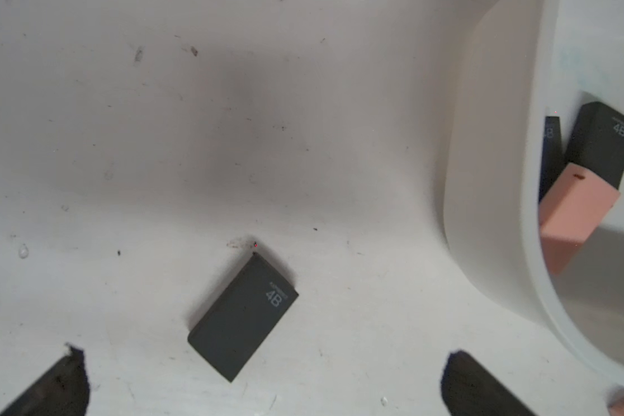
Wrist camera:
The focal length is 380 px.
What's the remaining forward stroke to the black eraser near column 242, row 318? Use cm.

5.0 cm

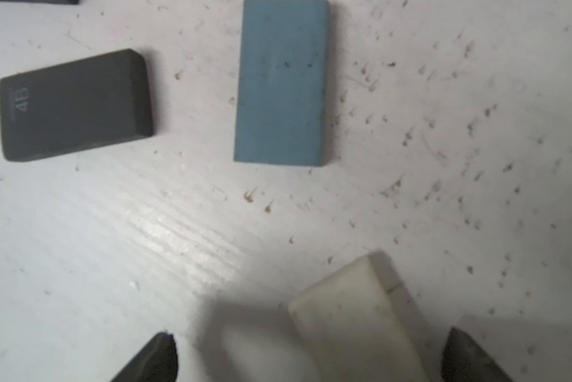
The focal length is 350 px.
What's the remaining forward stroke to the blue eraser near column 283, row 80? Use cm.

3.3 cm

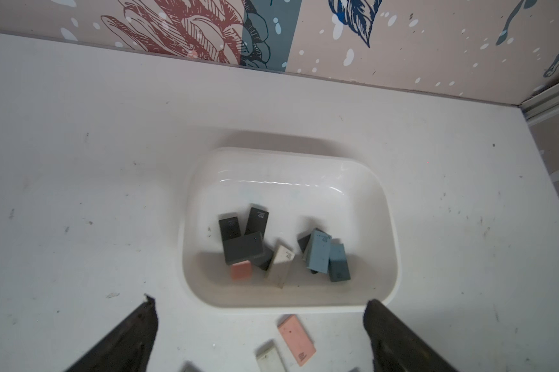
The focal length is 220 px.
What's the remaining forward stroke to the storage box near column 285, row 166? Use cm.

20.1 cm

